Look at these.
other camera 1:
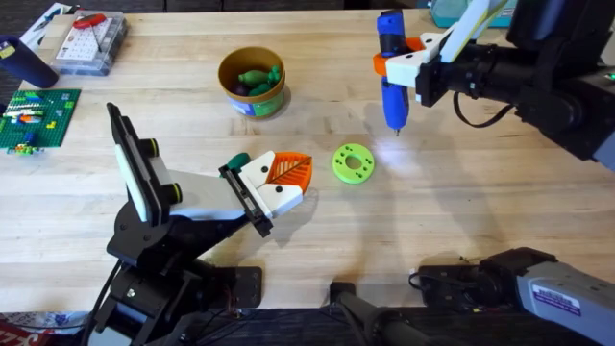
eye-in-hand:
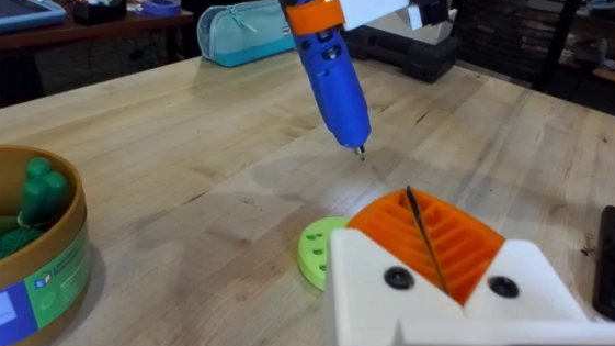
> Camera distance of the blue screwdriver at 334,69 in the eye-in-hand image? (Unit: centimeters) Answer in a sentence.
I'd estimate 32.6 cm.
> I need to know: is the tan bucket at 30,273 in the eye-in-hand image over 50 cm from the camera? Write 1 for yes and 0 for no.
0
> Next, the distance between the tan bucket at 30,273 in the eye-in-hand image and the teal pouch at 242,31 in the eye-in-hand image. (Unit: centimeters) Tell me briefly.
Estimated: 59.1 cm.
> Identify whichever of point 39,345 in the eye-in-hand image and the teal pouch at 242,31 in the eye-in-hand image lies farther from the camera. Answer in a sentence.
The teal pouch at 242,31 in the eye-in-hand image, it's more distant.
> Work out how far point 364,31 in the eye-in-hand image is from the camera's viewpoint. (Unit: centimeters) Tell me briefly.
Looks like 84.2 cm.
